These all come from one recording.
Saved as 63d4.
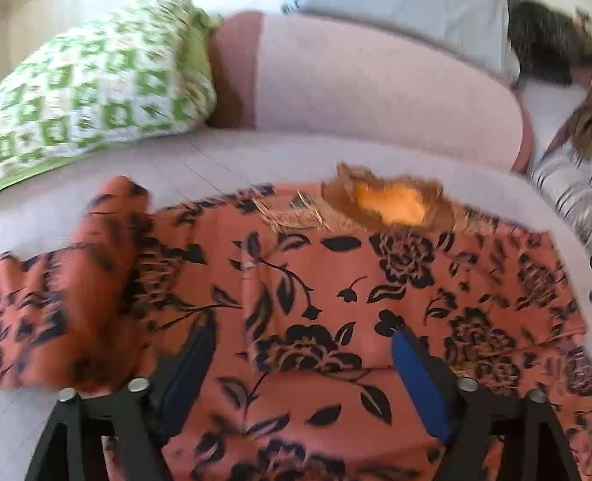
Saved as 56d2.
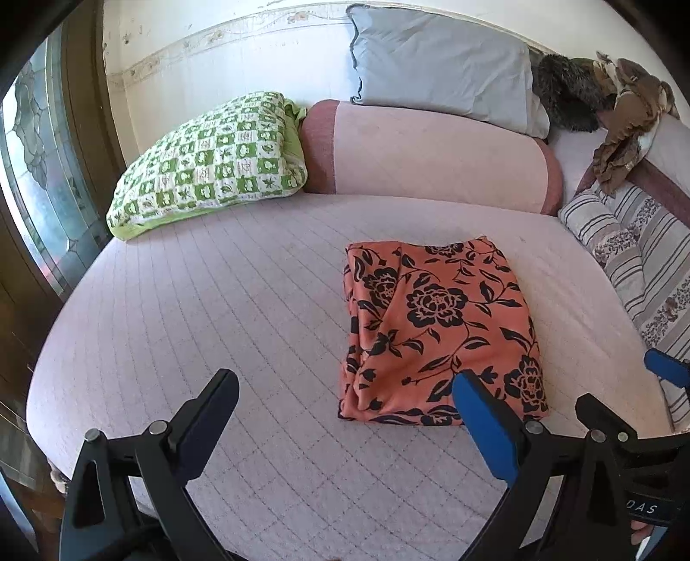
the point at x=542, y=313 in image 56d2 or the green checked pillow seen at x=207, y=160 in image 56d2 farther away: green checked pillow seen at x=207, y=160 in image 56d2
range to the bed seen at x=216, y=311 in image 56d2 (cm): 33.9
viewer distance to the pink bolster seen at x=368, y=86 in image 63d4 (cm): 39.0
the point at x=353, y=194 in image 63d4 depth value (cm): 26.2
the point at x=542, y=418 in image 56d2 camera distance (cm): 20.8
